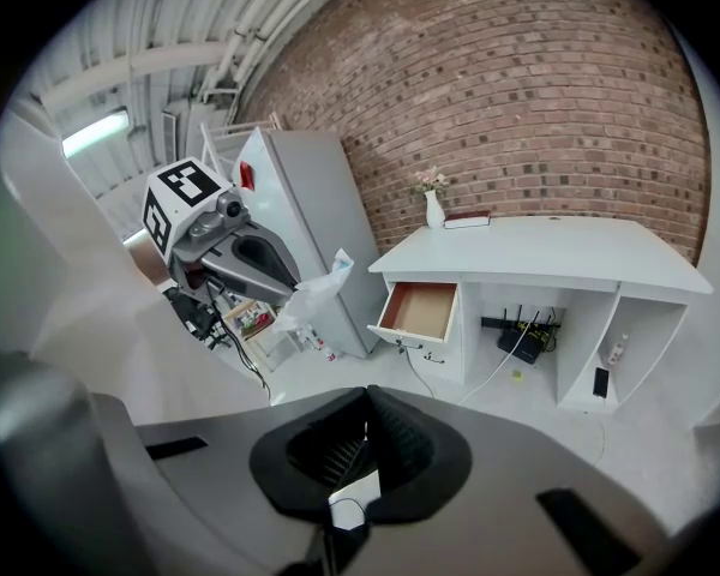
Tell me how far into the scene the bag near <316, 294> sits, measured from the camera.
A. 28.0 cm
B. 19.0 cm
B

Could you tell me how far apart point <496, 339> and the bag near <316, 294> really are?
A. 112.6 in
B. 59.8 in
B

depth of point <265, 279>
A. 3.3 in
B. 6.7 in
B

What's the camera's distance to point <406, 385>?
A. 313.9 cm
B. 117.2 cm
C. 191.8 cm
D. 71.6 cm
B

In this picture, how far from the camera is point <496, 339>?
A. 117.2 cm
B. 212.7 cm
A

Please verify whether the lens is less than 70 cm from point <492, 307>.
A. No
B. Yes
A

